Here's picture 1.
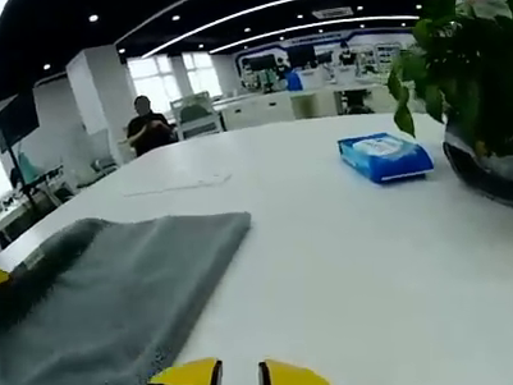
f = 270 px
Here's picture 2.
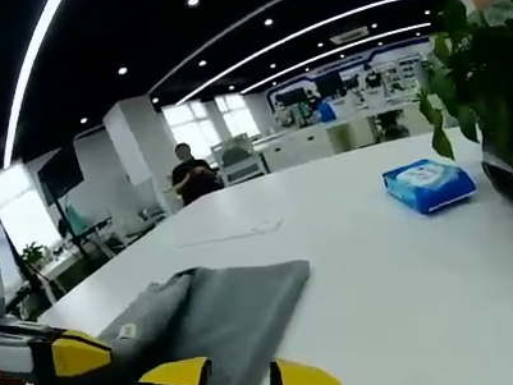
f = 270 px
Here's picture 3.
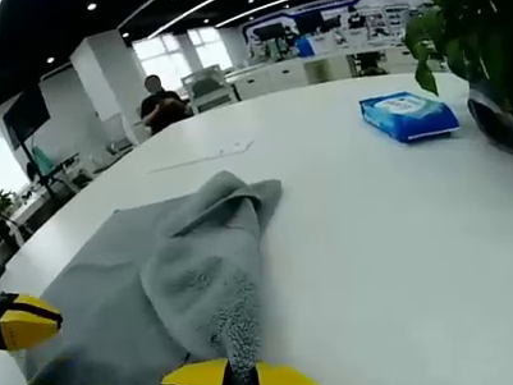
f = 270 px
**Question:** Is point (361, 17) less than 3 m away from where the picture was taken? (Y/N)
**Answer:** N.

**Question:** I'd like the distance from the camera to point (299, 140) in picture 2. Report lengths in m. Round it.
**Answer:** 2.8

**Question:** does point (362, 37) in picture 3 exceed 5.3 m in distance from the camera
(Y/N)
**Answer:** N.

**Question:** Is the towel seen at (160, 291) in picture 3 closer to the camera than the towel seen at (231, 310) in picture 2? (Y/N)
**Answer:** Y.

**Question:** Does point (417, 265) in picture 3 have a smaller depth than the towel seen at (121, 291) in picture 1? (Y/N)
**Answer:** Y.

